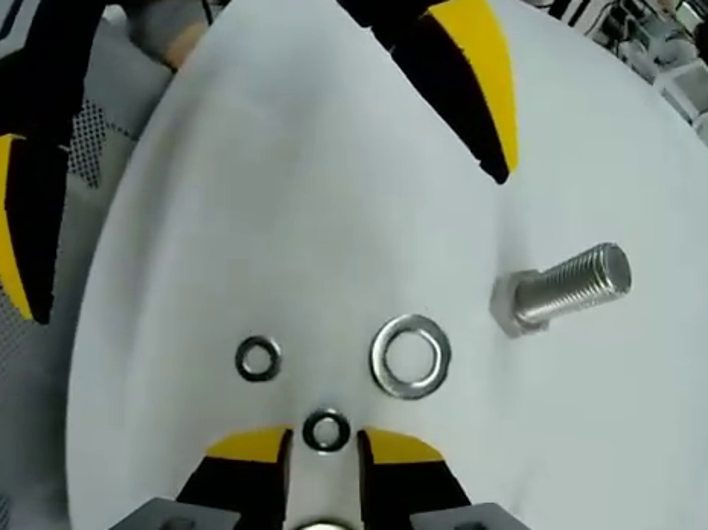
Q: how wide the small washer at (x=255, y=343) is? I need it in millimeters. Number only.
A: 18
